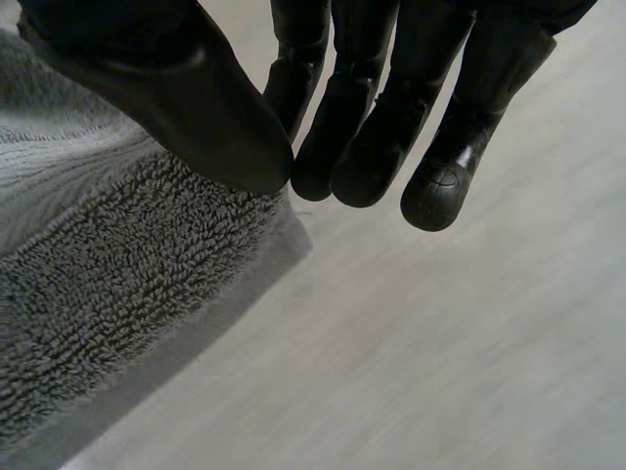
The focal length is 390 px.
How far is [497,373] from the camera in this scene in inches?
19.91

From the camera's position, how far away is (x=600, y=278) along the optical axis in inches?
20.80

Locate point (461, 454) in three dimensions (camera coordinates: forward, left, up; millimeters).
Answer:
(484, -192, -283)

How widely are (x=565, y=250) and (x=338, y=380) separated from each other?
36.7 centimetres

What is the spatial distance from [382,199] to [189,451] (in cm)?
43.5

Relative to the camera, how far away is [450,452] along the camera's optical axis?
19.12 inches

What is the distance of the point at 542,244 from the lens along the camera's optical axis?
1.786 feet

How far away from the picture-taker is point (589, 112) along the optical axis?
591 millimetres

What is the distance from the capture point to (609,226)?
1.789ft

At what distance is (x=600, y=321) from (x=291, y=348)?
418 millimetres

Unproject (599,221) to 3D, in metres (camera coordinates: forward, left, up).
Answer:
(0.548, -0.416, 0.014)

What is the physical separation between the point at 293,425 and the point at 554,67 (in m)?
0.670

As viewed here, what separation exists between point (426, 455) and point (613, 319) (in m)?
0.311

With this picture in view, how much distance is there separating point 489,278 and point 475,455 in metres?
0.228

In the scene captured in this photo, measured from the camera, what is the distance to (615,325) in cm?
51.2

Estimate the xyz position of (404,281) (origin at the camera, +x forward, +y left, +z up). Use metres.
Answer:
(0.542, -0.133, -0.070)

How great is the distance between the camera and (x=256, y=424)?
506 millimetres

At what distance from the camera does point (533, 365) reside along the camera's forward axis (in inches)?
19.91
